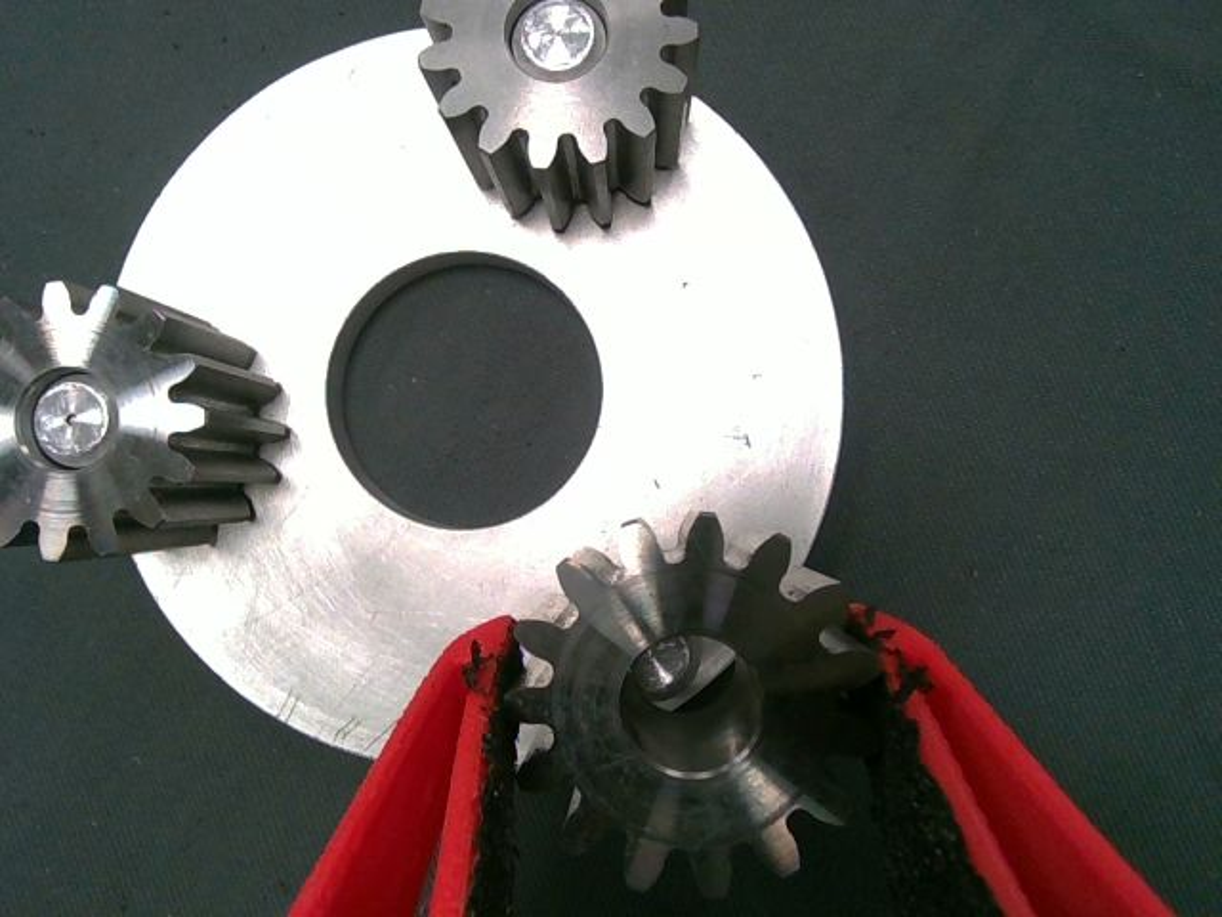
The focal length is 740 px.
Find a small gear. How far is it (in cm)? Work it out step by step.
Position in the image: (562, 94)
Edges: (443, 115), (686, 115)
Apparent size = 686 - 443 = 243 px
True size: about 3.9 cm
Depth = focal length * true size / apparent size = 740 * 3.9 / 243 = 11.9 cm
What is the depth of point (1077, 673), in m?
0.144
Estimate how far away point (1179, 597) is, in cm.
14.4
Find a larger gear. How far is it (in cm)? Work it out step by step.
Position in the image: (694, 707)
Edges: (619, 563), (792, 871)
Apparent size = sqrt((792 - 619)^2 + (871 - 563)^2) = 353 px
True size: about 4.0 cm
Depth = focal length * true size / apparent size = 740 * 4.0 / 353 = 8.4 cm
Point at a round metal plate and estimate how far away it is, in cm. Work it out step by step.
Position in the image: (333, 182)
Edges: (316, 62), (553, 573)
Apparent size = sqrt((553 - 316)^2 + (573 - 62)^2) = 563 px
True size: about 10.8 cm
Depth = focal length * true size / apparent size = 740 * 10.8 / 563 = 14.2 cm
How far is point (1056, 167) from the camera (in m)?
0.148
